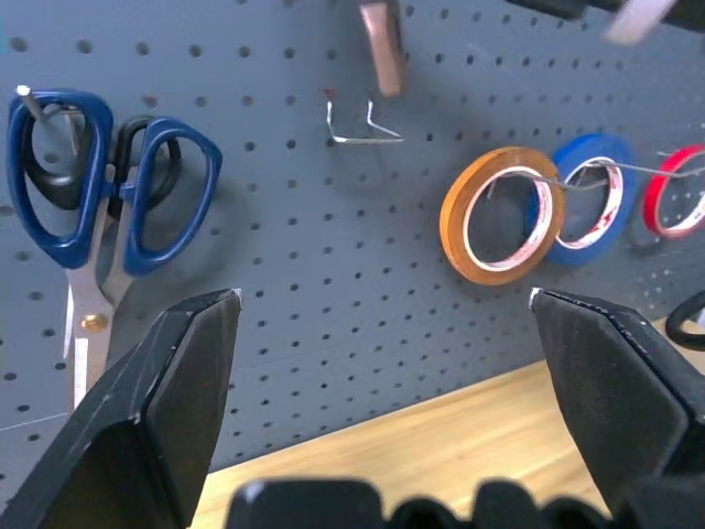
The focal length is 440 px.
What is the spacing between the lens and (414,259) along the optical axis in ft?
1.162

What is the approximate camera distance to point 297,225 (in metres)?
0.294

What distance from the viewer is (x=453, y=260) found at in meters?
0.342

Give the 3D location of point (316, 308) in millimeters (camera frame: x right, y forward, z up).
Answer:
(-28, 337, -32)

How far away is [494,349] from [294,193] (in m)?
0.289

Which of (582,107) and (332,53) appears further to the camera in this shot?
(582,107)

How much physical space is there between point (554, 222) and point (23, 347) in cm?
38.8

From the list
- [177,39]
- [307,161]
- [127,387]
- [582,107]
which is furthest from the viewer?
[582,107]

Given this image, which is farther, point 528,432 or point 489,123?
point 528,432

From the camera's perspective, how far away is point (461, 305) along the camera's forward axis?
1.329 feet

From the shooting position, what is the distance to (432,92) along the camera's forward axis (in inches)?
11.51

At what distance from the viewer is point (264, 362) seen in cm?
34.1

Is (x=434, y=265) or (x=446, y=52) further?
(x=434, y=265)

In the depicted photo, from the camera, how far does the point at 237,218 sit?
27.3 centimetres

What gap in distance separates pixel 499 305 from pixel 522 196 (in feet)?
0.397

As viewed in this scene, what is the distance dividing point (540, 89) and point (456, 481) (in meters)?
0.312

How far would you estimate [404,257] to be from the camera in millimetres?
348

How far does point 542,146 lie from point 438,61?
12.4cm

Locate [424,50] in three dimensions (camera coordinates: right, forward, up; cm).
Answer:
(4.6, 27.7, 13.9)

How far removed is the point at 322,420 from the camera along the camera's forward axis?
15.66 inches

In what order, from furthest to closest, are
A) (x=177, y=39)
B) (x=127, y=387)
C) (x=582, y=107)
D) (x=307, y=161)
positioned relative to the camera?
(x=582, y=107) → (x=307, y=161) → (x=177, y=39) → (x=127, y=387)

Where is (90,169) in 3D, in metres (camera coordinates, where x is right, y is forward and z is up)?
(-0.119, 0.195, 0.044)

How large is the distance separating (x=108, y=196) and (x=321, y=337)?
0.196 metres
